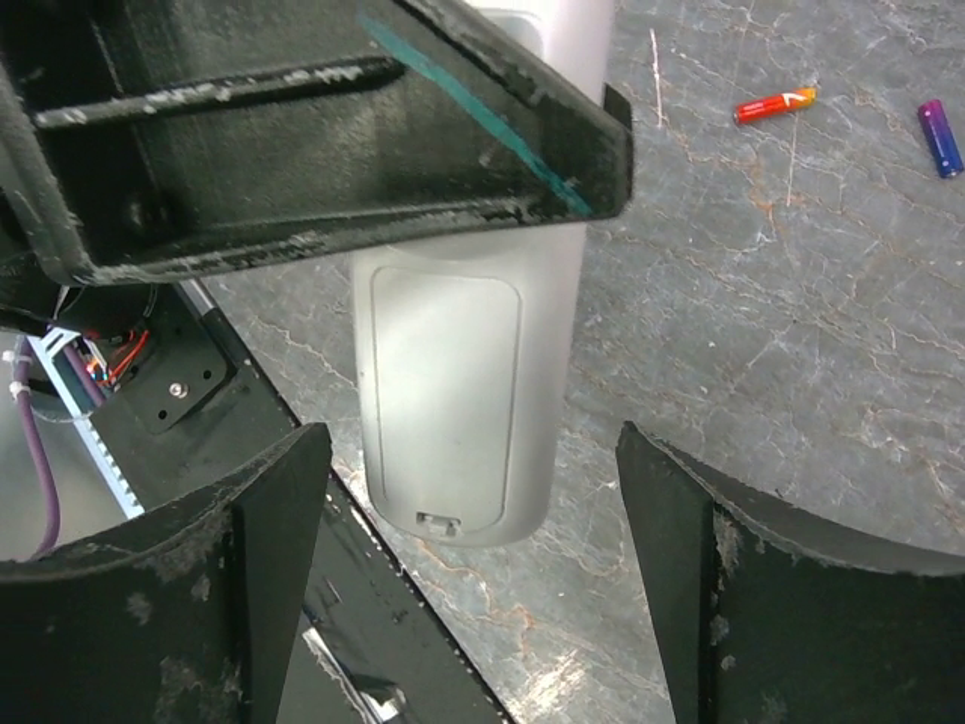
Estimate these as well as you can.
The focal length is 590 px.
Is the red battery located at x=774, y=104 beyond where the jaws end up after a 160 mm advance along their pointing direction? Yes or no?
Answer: Yes.
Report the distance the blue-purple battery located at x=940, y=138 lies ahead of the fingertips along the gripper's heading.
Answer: About 212 mm.
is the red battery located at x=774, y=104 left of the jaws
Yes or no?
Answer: No.
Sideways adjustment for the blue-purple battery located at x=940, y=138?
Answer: Right: 256 mm.
